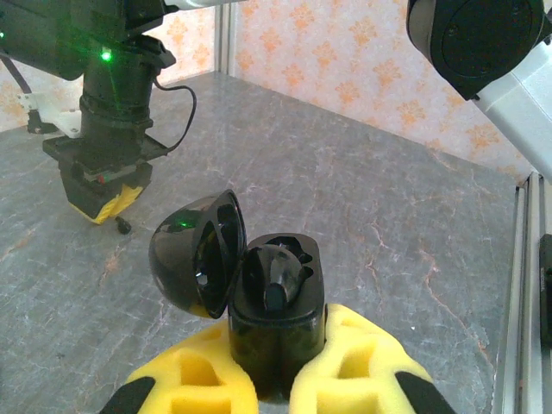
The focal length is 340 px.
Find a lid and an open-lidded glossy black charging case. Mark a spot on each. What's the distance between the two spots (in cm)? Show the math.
Lid: pixel (198, 245), depth: about 6.7 cm
Open-lidded glossy black charging case: pixel (269, 282), depth: about 6.5 cm
Difference in the image plane: about 1.6 cm
Depth difference = 6.7 - 6.5 = 0.2 cm
Straight-line distance = sqrt(difference in the image plane^2 + depth difference^2) = sqrt(1.6^2 + 0.2^2) = 1.6 cm
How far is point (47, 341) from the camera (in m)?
0.276
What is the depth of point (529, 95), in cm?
23.8
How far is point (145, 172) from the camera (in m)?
0.359
